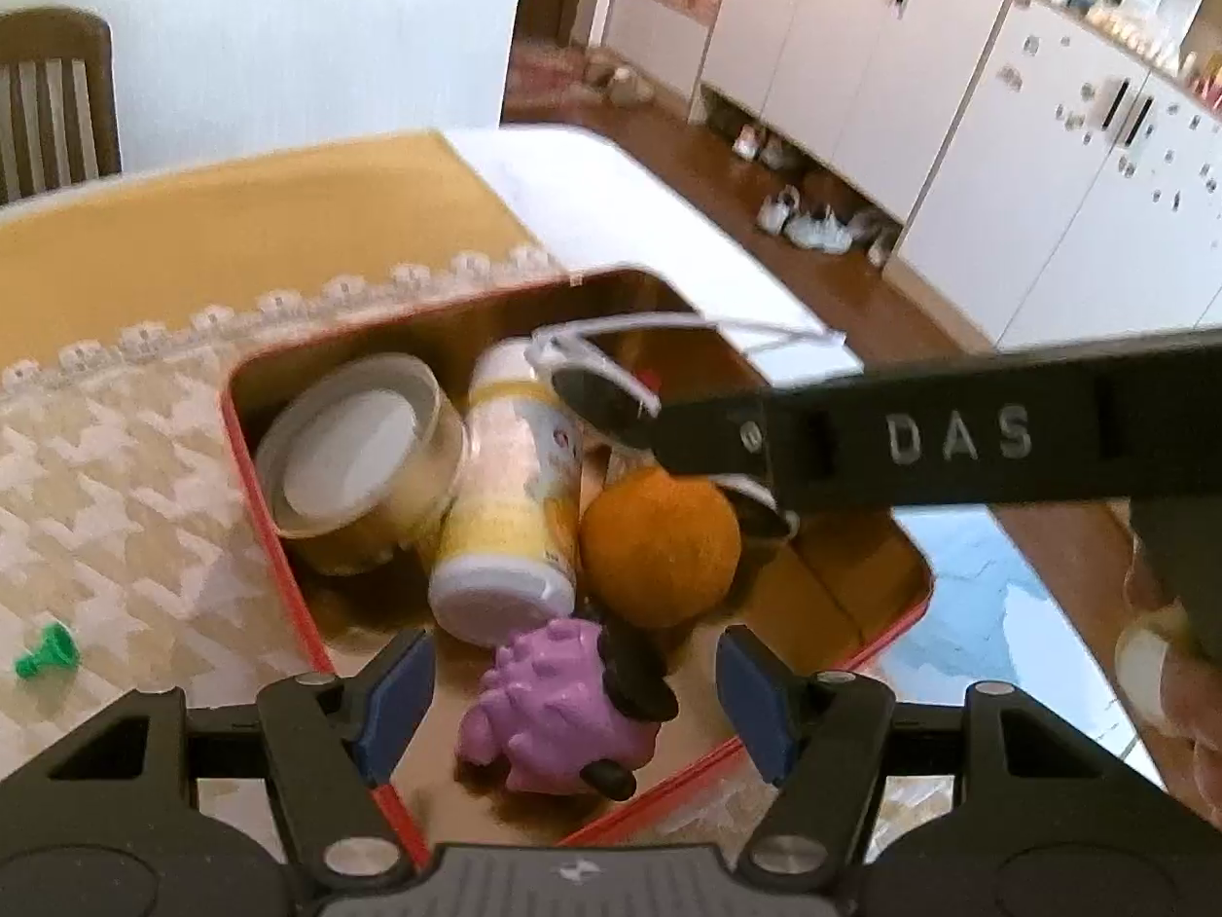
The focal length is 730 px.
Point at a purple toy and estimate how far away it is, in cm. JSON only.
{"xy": [575, 717], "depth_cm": 17.9}
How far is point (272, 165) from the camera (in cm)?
42.2
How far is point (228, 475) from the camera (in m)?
0.270
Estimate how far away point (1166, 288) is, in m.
1.233
